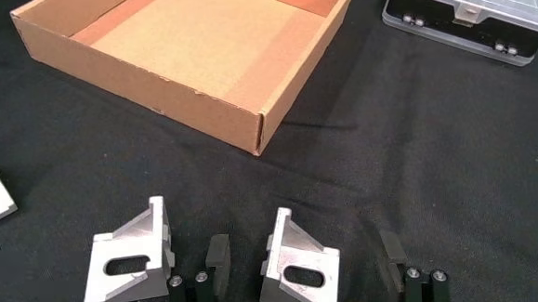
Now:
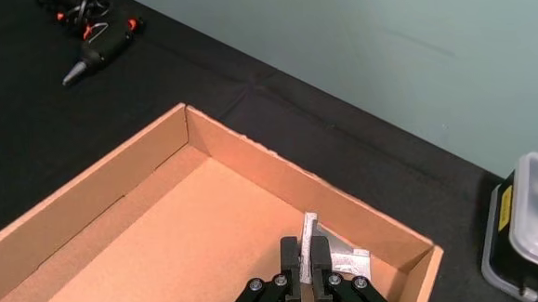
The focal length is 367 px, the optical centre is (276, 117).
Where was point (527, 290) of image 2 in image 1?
[405, 16]
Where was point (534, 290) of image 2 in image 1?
[409, 16]
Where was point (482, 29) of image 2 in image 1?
out of view
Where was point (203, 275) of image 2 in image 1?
[207, 20]
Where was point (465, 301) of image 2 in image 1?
[372, 31]
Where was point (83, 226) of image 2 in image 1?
[120, 0]
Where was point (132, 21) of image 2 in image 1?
out of view
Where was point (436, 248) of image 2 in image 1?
out of view
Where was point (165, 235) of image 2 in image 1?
[177, 5]
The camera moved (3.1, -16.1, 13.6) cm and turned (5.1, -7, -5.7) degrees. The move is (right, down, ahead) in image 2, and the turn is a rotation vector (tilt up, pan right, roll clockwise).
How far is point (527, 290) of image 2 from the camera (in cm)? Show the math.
Same point in image 1: (405, 16)
Lens distortion: small
Without the rotation = (405, 16) rotated by (-5.1, 7, 5.7) degrees = (463, 62)
Parallax in y = 62 - 290 = -228 px
Pixels from centre = 62 - 117 = -55 px
Depth = (focal length · move down - pixels from centre · move ahead) / parallax = (367 · (-16.1) - (-55) · 13.6) / (-228) = (-5908.7 - (-748)) / (-228) = -5160.7 / (-228) = 22.6 cm
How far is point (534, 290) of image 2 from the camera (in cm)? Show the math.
Same point in image 1: (409, 16)
Lens distortion: small
Without the rotation = (409, 16) rotated by (-5.1, 7, 5.7) degrees = (467, 62)
Parallax in y = 62 - 290 = -228 px
Pixels from centre = 62 - 117 = -55 px
Depth = (focal length · move down - pixels from centre · move ahead) / parallax = (367 · (-16.1) - (-55) · 13.6) / (-228) = (-5908.7 - (-748)) / (-228) = -5160.7 / (-228) = 22.6 cm
